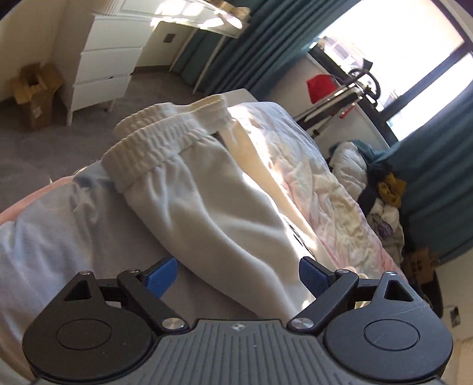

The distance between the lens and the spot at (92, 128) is 0.98 m.
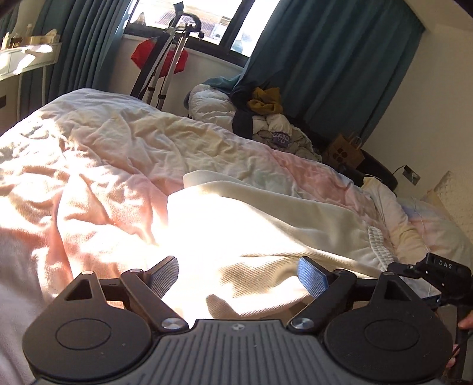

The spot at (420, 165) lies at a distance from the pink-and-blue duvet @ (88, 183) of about 2.01 m.
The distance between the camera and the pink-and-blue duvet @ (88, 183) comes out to 0.27 m.
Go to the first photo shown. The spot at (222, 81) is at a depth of 1.69 m.
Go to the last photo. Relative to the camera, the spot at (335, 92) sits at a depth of 1.59 m.
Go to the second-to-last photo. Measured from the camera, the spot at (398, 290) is 0.07 m away.
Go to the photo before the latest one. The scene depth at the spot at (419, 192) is 1.41 m.
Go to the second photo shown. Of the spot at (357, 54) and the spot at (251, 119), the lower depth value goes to the spot at (251, 119).
